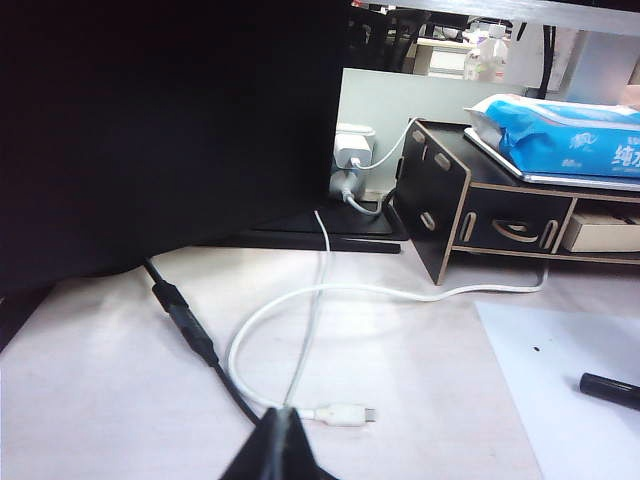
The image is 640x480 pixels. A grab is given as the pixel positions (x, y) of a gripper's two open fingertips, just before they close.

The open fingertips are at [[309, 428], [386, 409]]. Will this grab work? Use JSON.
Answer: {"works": false, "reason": "slips"}

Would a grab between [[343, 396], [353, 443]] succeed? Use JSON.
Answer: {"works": true}

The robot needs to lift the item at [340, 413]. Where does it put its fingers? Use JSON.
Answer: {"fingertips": [[329, 386], [347, 457]]}

